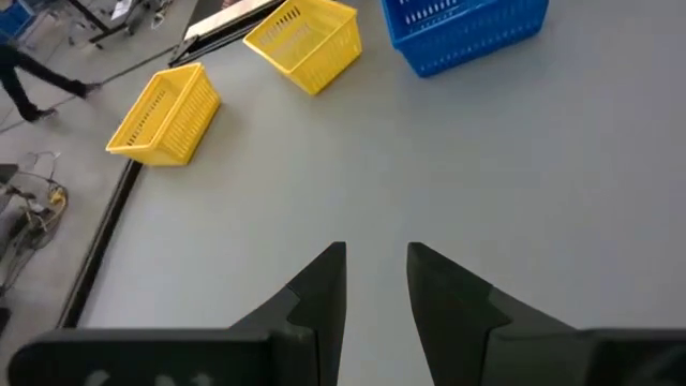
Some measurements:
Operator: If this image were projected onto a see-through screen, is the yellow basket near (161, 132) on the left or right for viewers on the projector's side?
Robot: left
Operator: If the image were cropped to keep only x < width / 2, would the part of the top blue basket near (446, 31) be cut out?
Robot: yes
